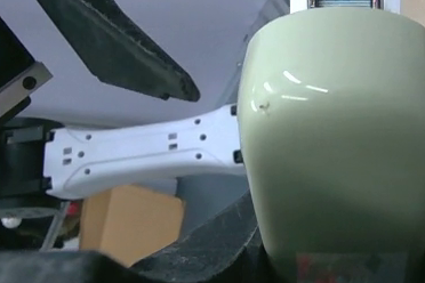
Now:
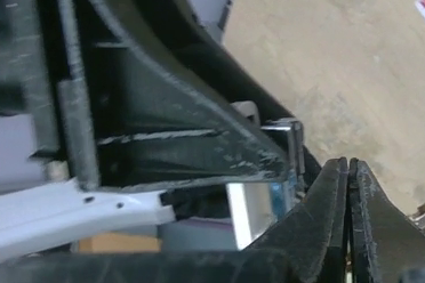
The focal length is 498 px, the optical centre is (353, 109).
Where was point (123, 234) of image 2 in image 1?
[147, 189]
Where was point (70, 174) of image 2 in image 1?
moved
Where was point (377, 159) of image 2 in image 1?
out of view
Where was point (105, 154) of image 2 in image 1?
moved
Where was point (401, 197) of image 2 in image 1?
out of view
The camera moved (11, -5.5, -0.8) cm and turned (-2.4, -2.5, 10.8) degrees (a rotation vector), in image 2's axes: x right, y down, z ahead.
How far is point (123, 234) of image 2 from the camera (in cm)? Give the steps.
Match in image 1: (147, 189)
Lens distortion: small
Without the rotation = (147, 189) rotated by (2.4, 2.5, -10.8) degrees = (189, 201)
Parallax in x = 189 − 123 = 66 px
Pixels from centre = 189 − 353 = -164 px
Depth = (focal length × move right − pixels from centre × move ahead) ÷ parallax = (498 × 11 − (-164) × (-0.8)) ÷ 66 = (5478 − 131.2) ÷ 66 = 5346.8 ÷ 66 = 81.0 cm
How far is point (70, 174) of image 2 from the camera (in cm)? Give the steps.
Match in image 1: it moved, so can't triangulate
Depth by eye ≈ 20.3 cm
